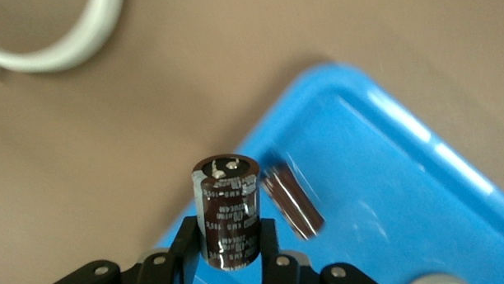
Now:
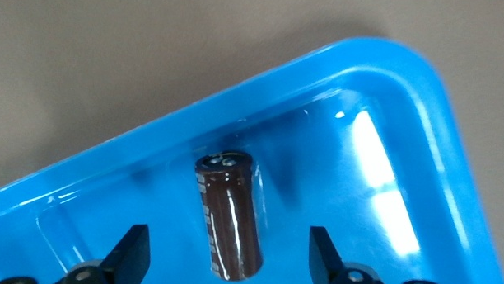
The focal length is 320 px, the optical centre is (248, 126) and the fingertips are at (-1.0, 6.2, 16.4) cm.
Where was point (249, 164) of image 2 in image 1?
[287, 167]
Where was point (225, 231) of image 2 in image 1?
[292, 210]
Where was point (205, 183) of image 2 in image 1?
[269, 187]
